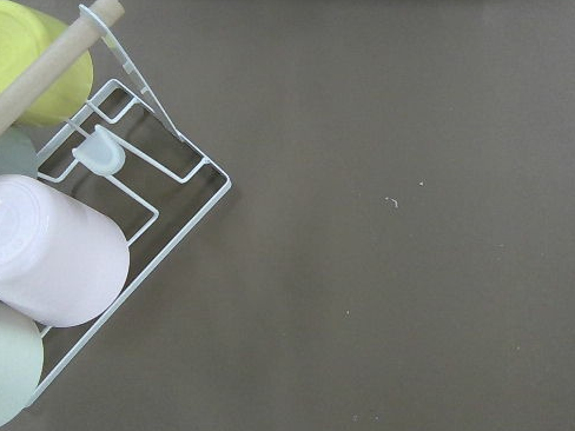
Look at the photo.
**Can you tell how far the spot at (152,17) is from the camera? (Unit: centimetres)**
The spot at (152,17) lies at roughly 45.9 centimetres from the camera.

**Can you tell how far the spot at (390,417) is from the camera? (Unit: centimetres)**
The spot at (390,417) lies at roughly 39.3 centimetres from the camera.

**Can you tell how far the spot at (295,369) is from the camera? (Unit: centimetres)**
The spot at (295,369) lies at roughly 40.0 centimetres from the camera.

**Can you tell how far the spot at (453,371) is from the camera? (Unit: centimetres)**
The spot at (453,371) lies at roughly 39.8 centimetres from the camera.

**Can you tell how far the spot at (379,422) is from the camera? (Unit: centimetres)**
The spot at (379,422) lies at roughly 39.2 centimetres from the camera.

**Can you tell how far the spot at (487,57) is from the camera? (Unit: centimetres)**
The spot at (487,57) lies at roughly 44.7 centimetres from the camera.

